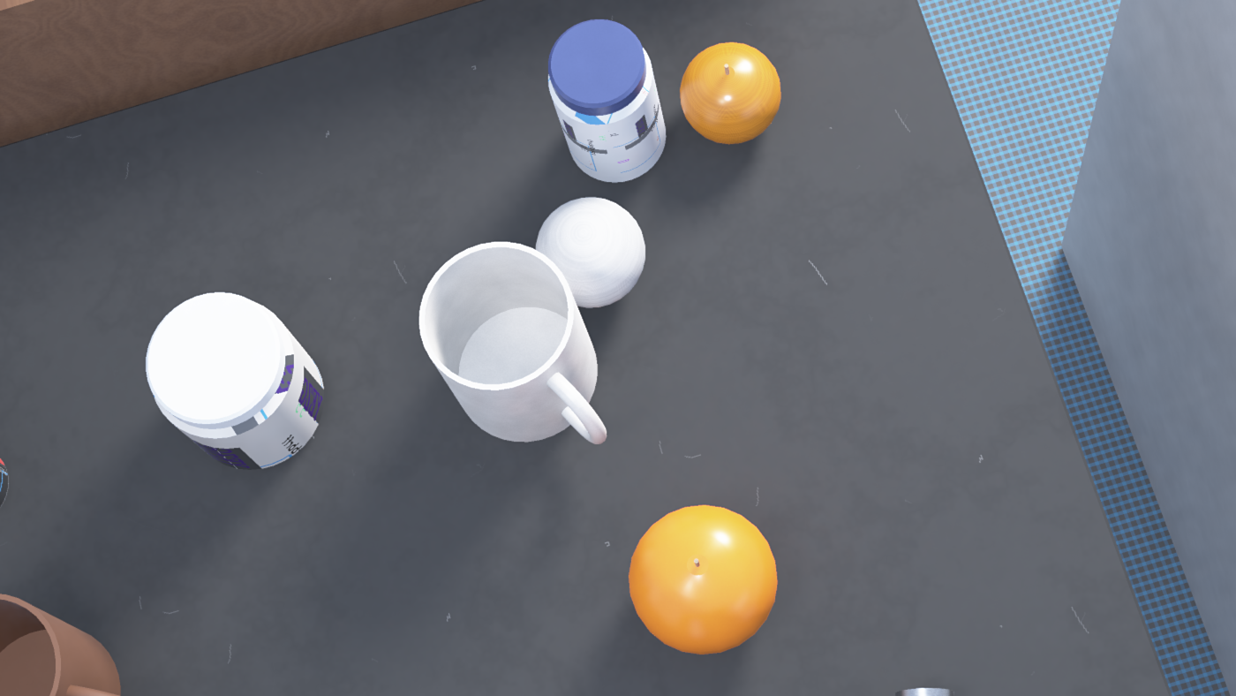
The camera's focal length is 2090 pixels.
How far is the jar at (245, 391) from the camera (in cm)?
130.1
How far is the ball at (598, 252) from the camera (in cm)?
124.6
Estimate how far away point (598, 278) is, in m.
1.23
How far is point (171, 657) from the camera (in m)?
1.25
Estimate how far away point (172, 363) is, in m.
1.20
